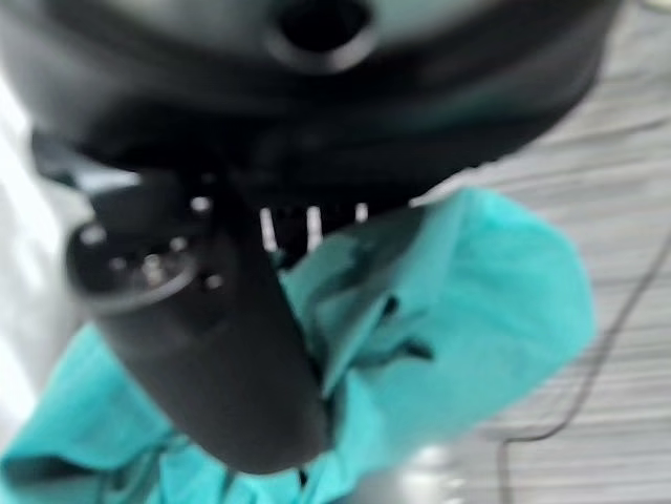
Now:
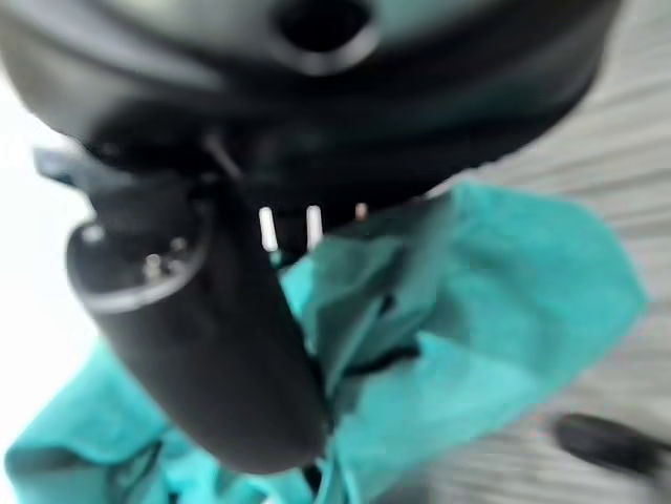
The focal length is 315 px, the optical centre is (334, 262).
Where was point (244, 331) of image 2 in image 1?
on the gripper
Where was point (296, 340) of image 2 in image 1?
on the gripper
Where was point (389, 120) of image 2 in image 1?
on the gripper
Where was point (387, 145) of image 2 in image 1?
on the gripper
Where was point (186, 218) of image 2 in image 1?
on the gripper
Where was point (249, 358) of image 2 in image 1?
on the gripper
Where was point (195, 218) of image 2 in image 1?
on the gripper
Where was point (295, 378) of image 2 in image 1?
on the gripper
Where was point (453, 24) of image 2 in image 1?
on the gripper
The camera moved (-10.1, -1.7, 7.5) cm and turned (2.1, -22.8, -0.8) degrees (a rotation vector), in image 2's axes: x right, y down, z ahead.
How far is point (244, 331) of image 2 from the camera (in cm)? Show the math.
Same point in image 1: it moves with the camera, so can't triangulate
Depth by eye ≈ 6.2 cm
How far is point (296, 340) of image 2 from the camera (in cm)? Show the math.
Same point in image 1: it moves with the camera, so can't triangulate
Depth by eye ≈ 7.5 cm
